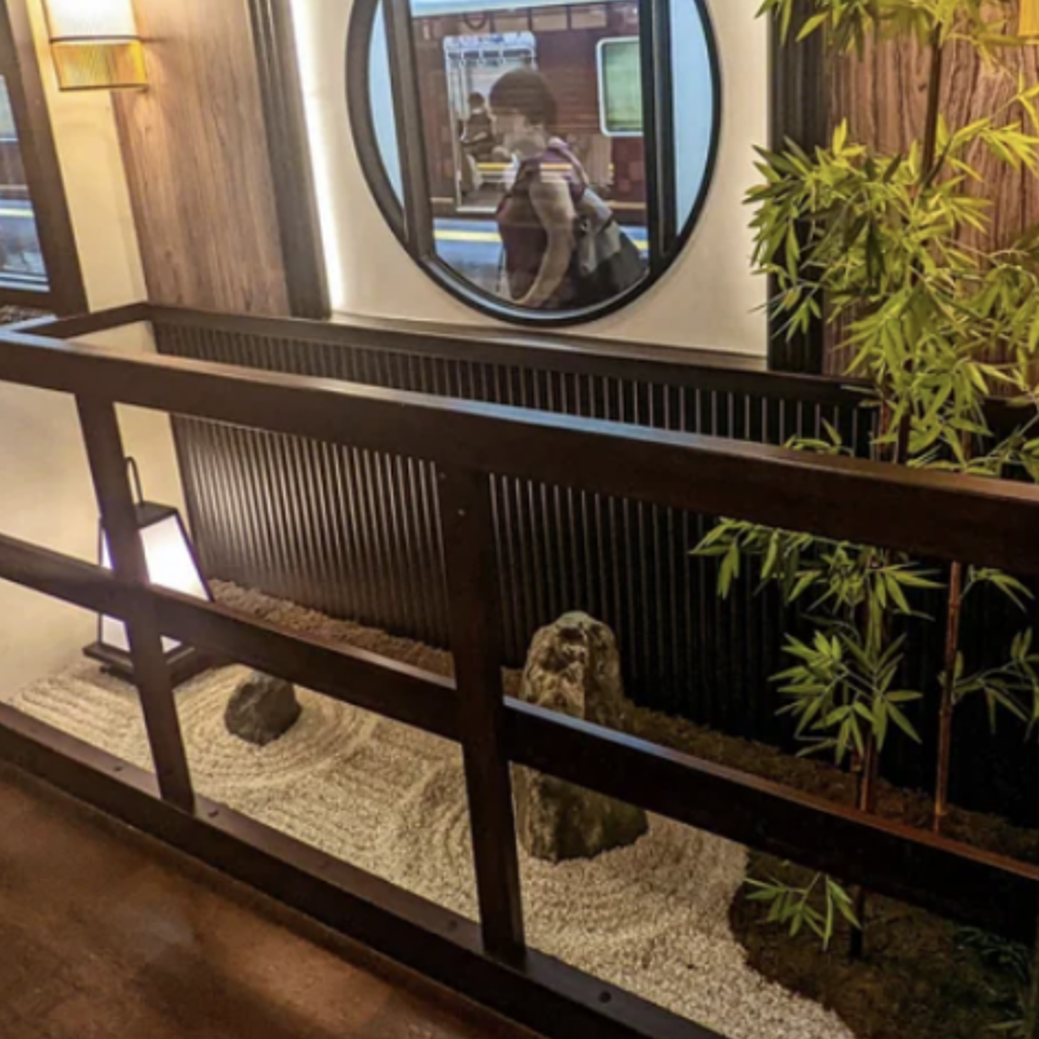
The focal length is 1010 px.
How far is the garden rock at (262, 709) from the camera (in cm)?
296.7
